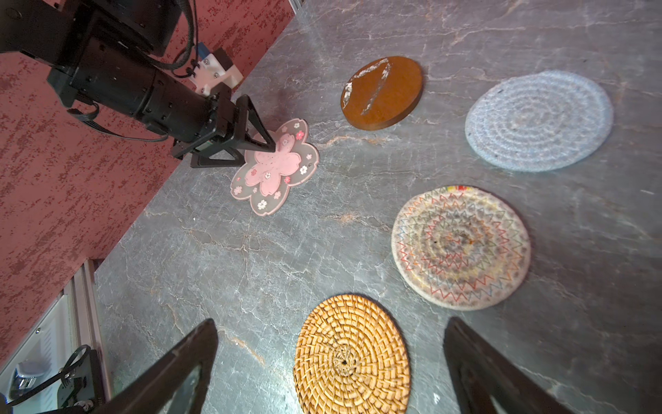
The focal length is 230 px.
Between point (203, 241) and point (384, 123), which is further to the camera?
point (203, 241)

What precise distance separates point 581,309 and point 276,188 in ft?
1.032

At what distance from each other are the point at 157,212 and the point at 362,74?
436 mm

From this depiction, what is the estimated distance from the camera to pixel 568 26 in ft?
0.804

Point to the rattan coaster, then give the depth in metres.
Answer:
[351, 354], 0.207 metres

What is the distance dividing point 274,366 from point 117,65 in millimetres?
304

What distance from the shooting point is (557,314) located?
16.6 cm

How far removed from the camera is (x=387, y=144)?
0.285 metres

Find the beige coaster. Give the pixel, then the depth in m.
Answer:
[460, 247], 0.203 m

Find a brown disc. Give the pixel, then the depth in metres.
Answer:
(381,91), 0.306 metres

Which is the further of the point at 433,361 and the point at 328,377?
the point at 328,377

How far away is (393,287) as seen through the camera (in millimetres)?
219

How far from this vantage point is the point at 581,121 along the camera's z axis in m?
0.200

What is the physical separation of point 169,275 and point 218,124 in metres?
0.242

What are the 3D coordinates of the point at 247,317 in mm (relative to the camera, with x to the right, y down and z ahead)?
(-92, 127, 271)

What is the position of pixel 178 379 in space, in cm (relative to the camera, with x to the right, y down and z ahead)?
(-4.6, 5.2, 7.2)

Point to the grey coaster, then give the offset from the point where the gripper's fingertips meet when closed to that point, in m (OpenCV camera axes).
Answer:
[539, 120], offset (0.198, -0.120, 0.121)

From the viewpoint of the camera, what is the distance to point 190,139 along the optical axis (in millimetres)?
275

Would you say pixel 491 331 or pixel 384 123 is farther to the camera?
pixel 384 123

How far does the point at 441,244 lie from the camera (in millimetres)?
210

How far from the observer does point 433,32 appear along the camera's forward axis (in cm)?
32.5
